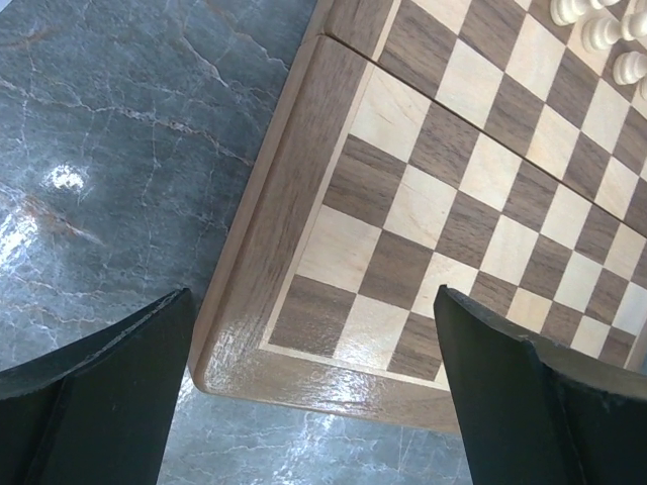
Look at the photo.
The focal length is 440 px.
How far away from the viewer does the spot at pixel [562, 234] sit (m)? 0.235
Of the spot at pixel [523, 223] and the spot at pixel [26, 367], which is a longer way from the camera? spot at pixel [523, 223]
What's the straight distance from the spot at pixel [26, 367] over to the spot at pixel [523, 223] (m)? 0.213
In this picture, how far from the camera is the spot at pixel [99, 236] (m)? 0.164
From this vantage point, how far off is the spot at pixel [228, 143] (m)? 0.179
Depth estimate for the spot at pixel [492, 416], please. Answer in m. 0.102
